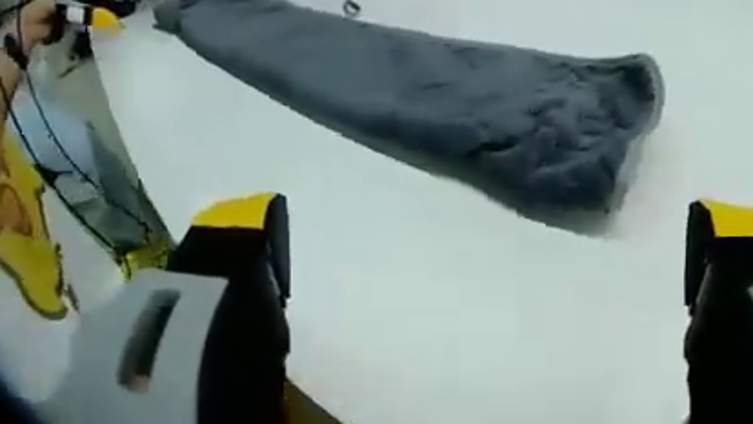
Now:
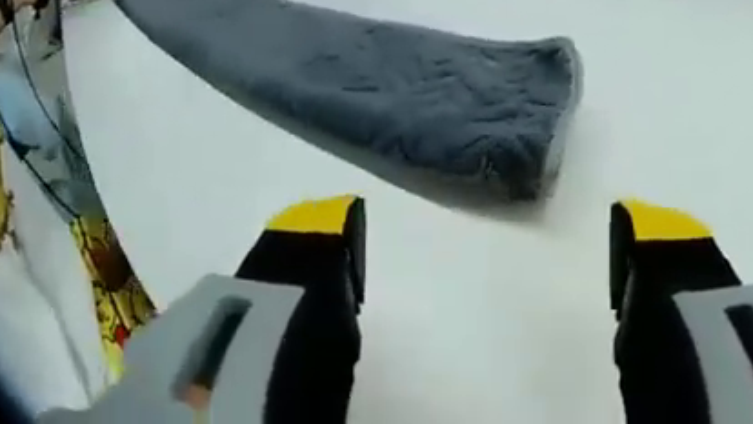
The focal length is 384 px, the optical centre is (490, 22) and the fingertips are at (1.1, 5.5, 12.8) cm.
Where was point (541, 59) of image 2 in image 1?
[625, 77]
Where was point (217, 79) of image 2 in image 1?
[304, 105]
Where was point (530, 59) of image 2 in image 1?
[614, 76]
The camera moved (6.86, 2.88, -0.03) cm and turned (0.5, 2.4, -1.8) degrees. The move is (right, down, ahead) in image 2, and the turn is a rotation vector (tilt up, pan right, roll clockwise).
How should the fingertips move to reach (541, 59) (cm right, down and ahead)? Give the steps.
Same point in image 1: (625, 77)
Lens distortion: too large to triangulate
Depth ≈ 27.7 cm
Right of the camera = (x − centre x) × depth ÷ focal length = (541 − 490) × 27.7 ÷ 384 = 3.7 cm
Down from the camera = (y − centre y) × depth ÷ focal length = (59 − 22) × 27.7 ÷ 384 = 2.7 cm
Offset = (right, down, depth) − fingertips = (3.7, 2.7, 27.7) − (1.1, 5.5, 12.8) = (2.6, -2.8, 14.9) cm
Between the fingers? no
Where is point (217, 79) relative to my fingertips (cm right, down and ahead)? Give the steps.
Same point in image 1: (304, 105)
Lens distortion: too large to triangulate
Depth ≈ 25.4 cm
Right of the camera ≈ -22.3 cm
Down from the camera ≈ 4.6 cm
Offset = (right, down, depth) − fingertips = (-22.3, 4.6, 25.4) − (1.1, 5.5, 12.8) = (-23.4, -0.9, 12.6) cm
Between the fingers? no
